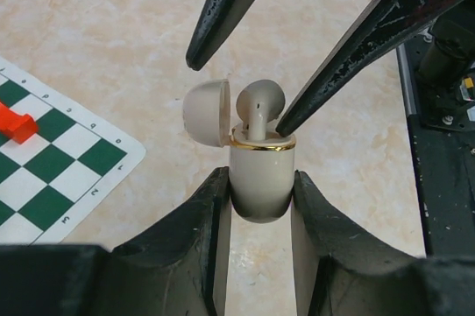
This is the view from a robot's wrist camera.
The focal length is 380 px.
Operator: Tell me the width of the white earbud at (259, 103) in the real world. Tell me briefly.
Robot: About 1.4 centimetres.
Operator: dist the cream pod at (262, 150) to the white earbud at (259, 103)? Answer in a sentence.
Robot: The distance is about 1.6 centimetres.
